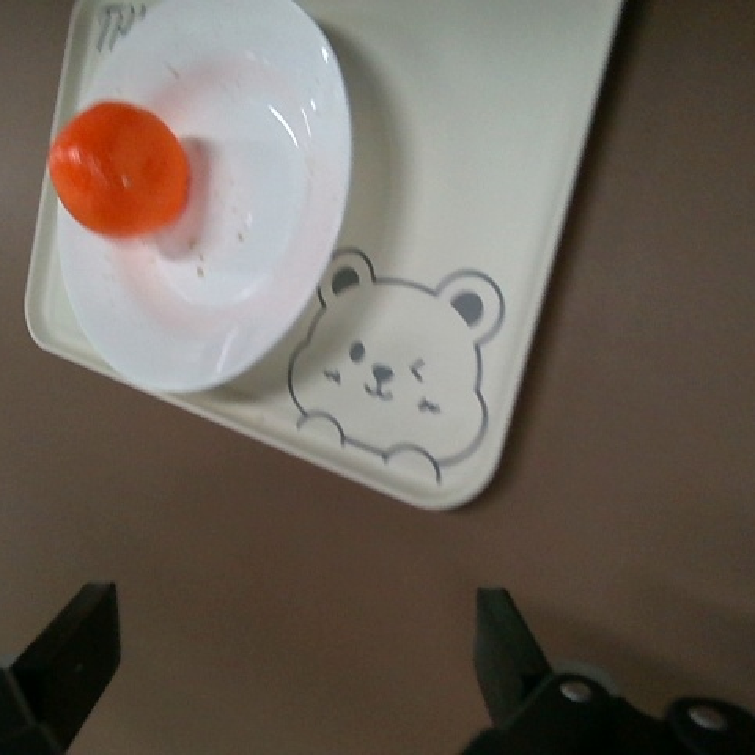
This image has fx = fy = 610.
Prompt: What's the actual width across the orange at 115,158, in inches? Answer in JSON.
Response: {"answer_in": 2.9}

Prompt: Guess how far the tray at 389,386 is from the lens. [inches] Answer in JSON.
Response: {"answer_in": 12.0}

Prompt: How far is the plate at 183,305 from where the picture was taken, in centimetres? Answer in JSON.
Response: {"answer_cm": 38.5}

